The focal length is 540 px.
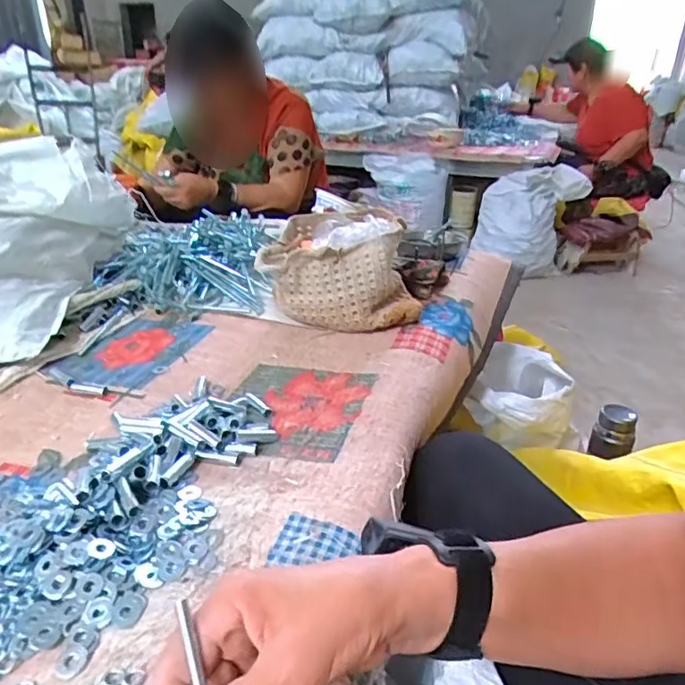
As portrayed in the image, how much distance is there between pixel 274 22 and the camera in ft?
8.412

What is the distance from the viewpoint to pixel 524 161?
263.1cm

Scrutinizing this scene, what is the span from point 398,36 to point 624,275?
1498 millimetres

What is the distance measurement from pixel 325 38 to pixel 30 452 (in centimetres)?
243.8

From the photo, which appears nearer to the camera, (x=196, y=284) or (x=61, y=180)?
(x=61, y=180)

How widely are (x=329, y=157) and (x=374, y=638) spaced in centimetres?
240.3

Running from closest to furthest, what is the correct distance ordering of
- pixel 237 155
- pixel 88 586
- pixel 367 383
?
pixel 88 586
pixel 367 383
pixel 237 155

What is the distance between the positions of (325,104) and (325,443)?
2.490 meters

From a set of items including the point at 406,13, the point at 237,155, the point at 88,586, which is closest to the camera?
the point at 88,586

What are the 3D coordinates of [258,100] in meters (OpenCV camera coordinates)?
(-0.190, -0.551, 1.237)

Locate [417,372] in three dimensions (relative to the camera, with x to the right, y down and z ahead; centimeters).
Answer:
(8.7, 3.5, 63.4)

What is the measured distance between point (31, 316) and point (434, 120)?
7.759 ft

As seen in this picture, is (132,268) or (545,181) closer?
(132,268)

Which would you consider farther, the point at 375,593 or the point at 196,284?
the point at 196,284

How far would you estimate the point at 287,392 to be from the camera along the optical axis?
0.614 meters

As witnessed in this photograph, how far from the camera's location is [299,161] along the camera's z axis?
4.479ft

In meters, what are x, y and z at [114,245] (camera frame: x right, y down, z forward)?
(-0.395, -0.168, 0.940)

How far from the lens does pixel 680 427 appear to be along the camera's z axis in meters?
1.408

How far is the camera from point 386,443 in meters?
0.516

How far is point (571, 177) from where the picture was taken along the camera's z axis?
2426 millimetres

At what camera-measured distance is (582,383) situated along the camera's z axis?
5.426 feet

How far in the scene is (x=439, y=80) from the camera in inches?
101.87

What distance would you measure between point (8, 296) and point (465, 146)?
89.97 inches
